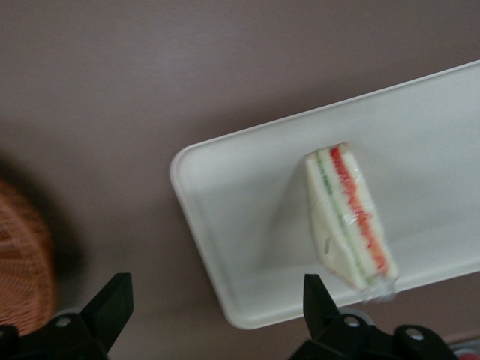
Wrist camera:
**Question:** gap between jaw tips and the tray at (240, 226)?
**Answer:** 19.0 centimetres

